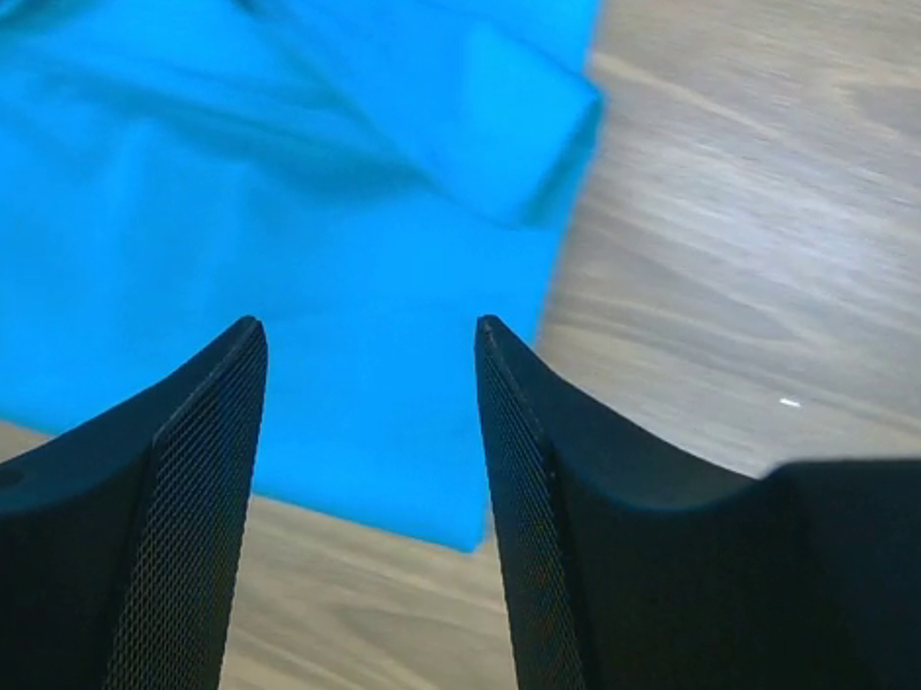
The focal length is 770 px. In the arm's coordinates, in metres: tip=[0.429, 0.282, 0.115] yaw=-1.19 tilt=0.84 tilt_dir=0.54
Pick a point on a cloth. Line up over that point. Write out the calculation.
Cloth: at (237, 26)
Where the gripper would land: (429, 283)
Error right in the picture ≈ -0.052 m
Error up in the picture ≈ 0.078 m
Picture right, in the arm's axes = (cos(yaw), sin(yaw)) = (cos(-1.19), sin(-1.19)) = (0.372, -0.928)
Picture up, in the arm's axes = (-sin(yaw), cos(yaw)) = (0.928, 0.372)
Move = error right × picture right + error up × picture up = -0.052 × (0.372, -0.928) + 0.078 × (0.928, 0.372) = (0.053, 0.077) m
New position = tip + move = (0.429, 0.282) + (0.053, 0.077) = (0.482, 0.359) m
Distance to move = √(0.053² + 0.077²) = 0.093 m
Lined up already (within 0.02 m)? 0.093 ≥ 0.02, so no
